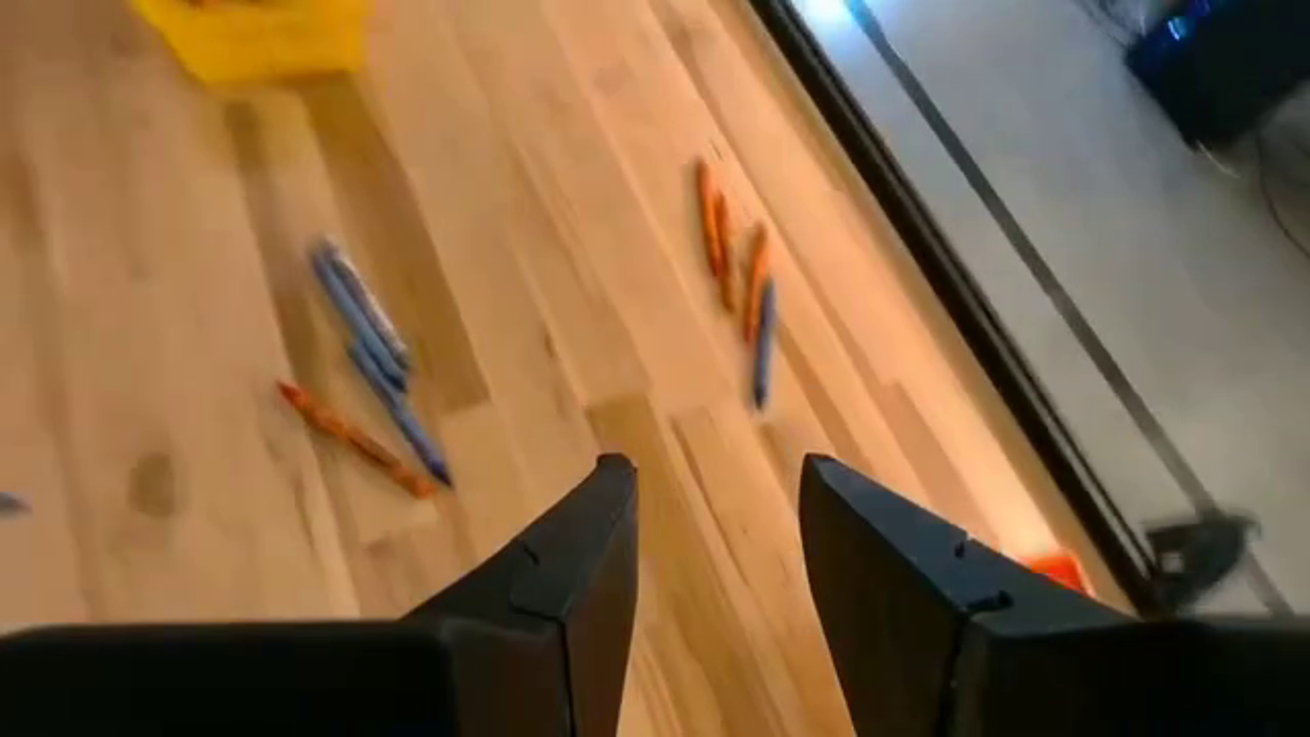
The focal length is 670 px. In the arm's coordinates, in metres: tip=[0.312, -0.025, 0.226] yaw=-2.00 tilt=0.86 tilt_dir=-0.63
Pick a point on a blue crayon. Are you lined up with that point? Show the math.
Blue crayon: pixel (766, 295)
Going straight down, the gripper lands at: (571, 630)
Offset right in the image ≈ 0.110 m
Offset up in the image ≈ 0.205 m
Image right, in the arm's axes = (cos(yaw), sin(yaw)) = (cos(-2.00), sin(-2.00)) = (-0.416, -0.909)
Image up, in the arm's axes = (-sin(yaw), cos(yaw)) = (0.909, -0.416)
Move = offset right * image right + offset up * image up = 0.110 * (-0.416, -0.909) + 0.205 * (0.909, -0.416) = (0.141, -0.185) m
New position = tip + move = (0.312, -0.025) + (0.141, -0.185) = (0.453, -0.210) m
Distance to move = sqrt(0.141^2 + (-0.185)^2) = 0.233 m
Lined up (within 0.02 m)? 0.233 >= 0.02, so no
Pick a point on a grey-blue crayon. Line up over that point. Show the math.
Grey-blue crayon: pixel (324, 273)
Going straight down, the gripper lands at: (571, 630)
Offset right in the image ≈ -0.148 m
Offset up in the image ≈ 0.173 m
Image right, in the arm's axes = (cos(yaw), sin(yaw)) = (cos(-2.00), sin(-2.00)) = (-0.416, -0.909)
Image up, in the arm's axes = (-sin(yaw), cos(yaw)) = (0.909, -0.416)
Move = offset right * image right + offset up * image up = -0.148 * (-0.416, -0.909) + 0.173 * (0.909, -0.416) = (0.219, 0.063) m
New position = tip + move = (0.312, -0.025) + (0.219, 0.063) = (0.531, 0.038) m
Distance to move = sqrt(0.219^2 + 0.063^2) = 0.228 m
Lined up already (within 0.02 m)? 0.228 >= 0.02, so no
